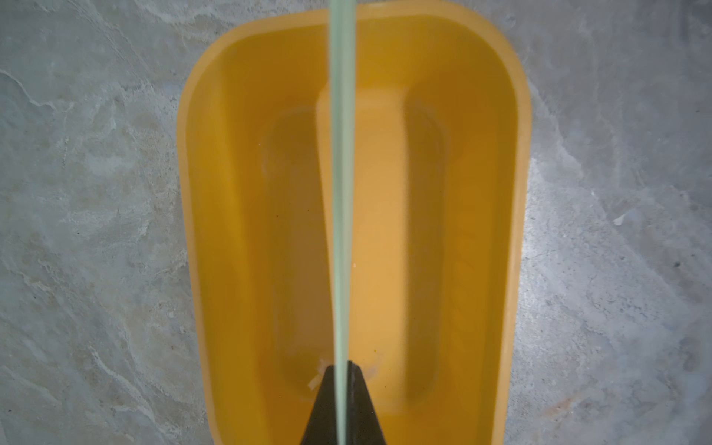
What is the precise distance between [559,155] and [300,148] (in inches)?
6.71

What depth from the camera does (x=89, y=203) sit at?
20.3cm

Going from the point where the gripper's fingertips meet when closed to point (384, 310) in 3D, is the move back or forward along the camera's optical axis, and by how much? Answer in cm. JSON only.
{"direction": "forward", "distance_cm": 8.9}

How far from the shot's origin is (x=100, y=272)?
0.212 metres

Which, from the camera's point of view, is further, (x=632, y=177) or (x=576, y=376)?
(x=576, y=376)

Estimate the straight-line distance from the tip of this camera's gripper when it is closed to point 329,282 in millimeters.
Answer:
92

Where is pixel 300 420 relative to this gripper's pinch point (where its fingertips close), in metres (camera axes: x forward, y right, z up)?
(0.097, -0.037, -0.087)

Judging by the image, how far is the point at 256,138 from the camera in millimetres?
173

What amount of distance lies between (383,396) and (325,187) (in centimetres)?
15.7

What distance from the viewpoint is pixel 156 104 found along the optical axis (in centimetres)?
18.5

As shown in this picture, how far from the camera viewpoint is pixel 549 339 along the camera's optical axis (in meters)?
0.176

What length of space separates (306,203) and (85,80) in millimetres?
191

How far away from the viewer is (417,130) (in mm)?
165

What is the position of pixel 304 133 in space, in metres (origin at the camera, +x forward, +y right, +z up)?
(0.174, -0.031, 0.063)

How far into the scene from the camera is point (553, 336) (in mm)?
176

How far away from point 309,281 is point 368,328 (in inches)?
2.20

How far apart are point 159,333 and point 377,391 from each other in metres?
0.189

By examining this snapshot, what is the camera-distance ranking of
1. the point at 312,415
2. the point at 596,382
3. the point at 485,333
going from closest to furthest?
1. the point at 312,415
2. the point at 485,333
3. the point at 596,382

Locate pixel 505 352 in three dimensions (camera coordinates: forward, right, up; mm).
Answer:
(120, 76, -55)

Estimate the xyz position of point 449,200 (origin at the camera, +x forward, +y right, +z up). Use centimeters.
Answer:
(16.7, 6.8, 1.9)

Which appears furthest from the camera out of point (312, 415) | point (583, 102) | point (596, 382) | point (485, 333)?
point (596, 382)

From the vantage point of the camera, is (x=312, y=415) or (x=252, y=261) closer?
(x=312, y=415)

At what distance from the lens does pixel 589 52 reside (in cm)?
15.0

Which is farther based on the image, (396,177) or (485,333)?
(396,177)

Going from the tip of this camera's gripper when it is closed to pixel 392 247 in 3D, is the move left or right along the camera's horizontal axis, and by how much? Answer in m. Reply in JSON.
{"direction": "right", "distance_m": 0.031}

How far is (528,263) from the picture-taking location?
0.560 feet

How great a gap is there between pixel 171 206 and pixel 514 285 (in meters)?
0.235
